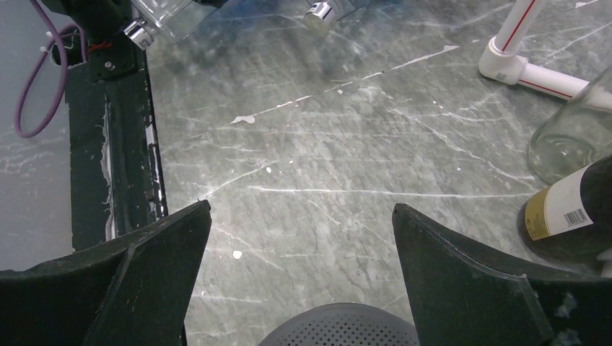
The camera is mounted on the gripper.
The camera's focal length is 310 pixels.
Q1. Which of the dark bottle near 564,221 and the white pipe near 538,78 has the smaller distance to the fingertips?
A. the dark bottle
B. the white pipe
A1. A

